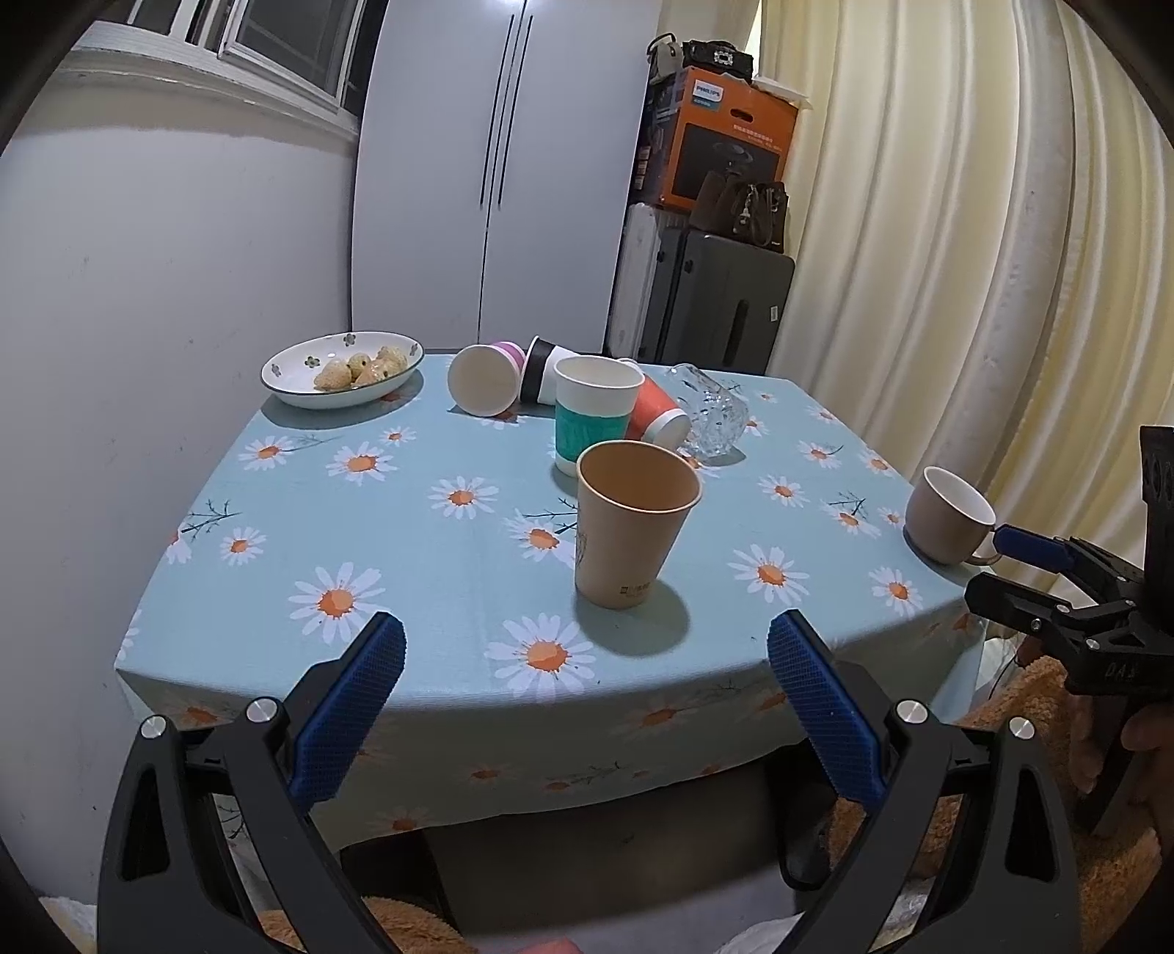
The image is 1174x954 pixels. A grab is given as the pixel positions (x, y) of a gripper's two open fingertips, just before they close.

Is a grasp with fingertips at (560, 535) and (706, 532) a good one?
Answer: Yes

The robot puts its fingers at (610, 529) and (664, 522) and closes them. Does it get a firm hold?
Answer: No

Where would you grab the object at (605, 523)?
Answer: [[558, 495], [702, 532]]

